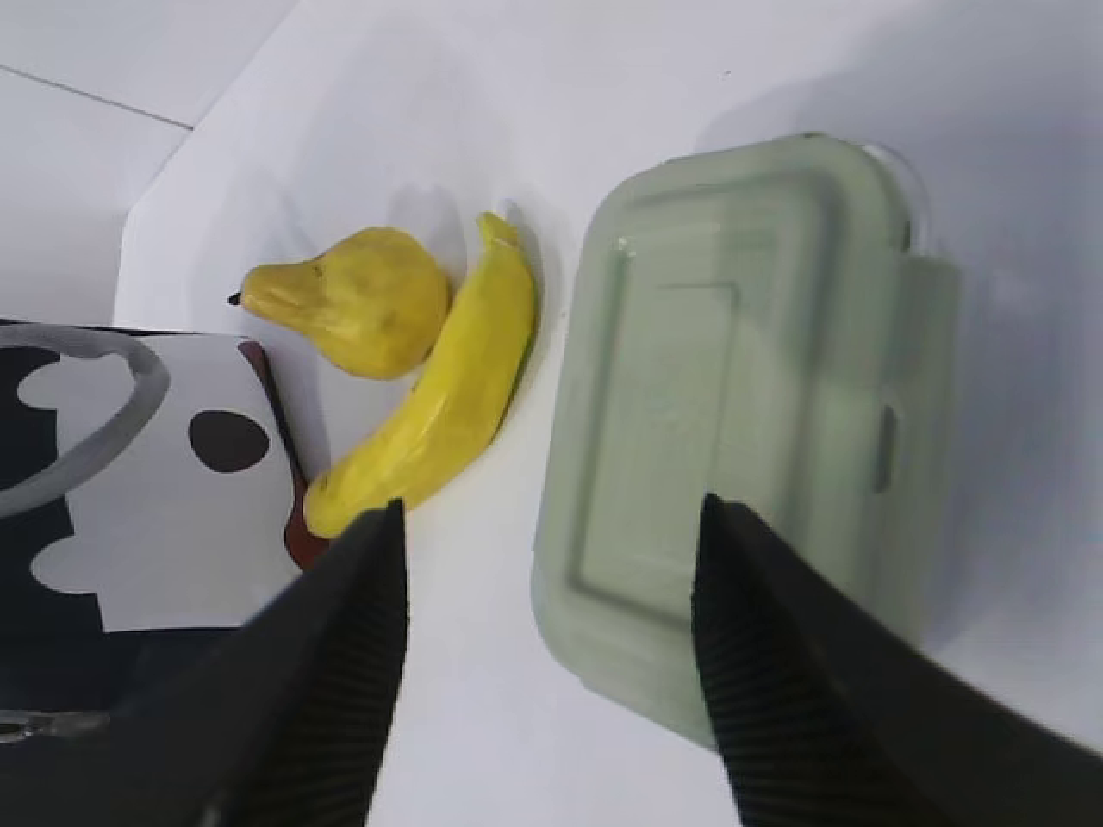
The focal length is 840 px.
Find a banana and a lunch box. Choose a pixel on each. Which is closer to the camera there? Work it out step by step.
Banana: pixel (440, 400), depth ≈ 34.5 cm
Lunch box: pixel (740, 433), depth ≈ 19.7 cm
Depths: 19.7 < 34.5
Answer: lunch box
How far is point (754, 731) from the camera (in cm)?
9.4
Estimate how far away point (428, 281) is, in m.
0.391
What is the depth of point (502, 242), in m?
0.367
